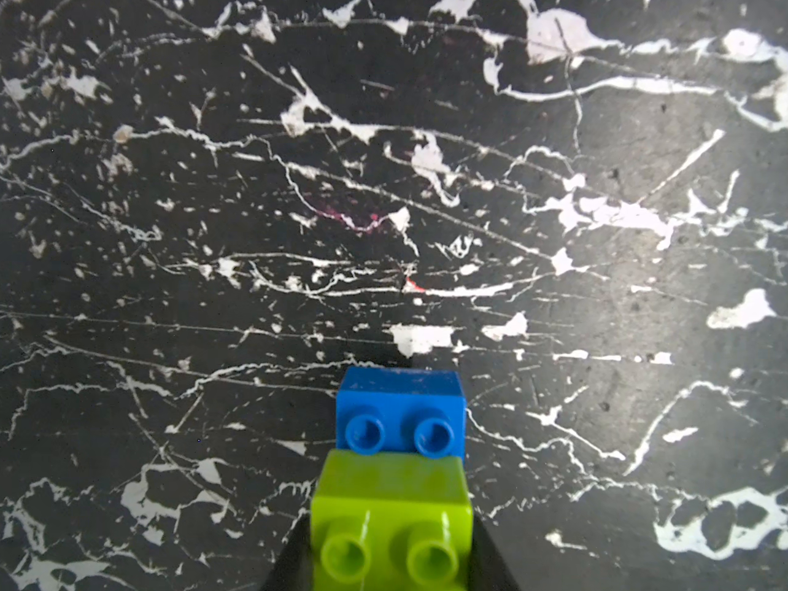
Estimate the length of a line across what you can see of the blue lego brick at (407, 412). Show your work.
Actual size: about 3.0 cm
Edges: (336, 409), (464, 415)
Size in pixels = sqrt((464 - 336)^2 + (415 - 409)^2) = 128 px
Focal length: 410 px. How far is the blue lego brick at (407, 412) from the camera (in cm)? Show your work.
Distance = focal length * actual size / size in pixels = 410 * 3.0 / 128 = 9.6 cm
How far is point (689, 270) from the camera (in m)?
0.127
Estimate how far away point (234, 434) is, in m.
0.144
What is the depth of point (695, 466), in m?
0.138
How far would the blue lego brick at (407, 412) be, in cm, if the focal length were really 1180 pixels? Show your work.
Distance = focal length * actual size / size in pixels = 1180 * 3.0 / 128 = 27.7 cm
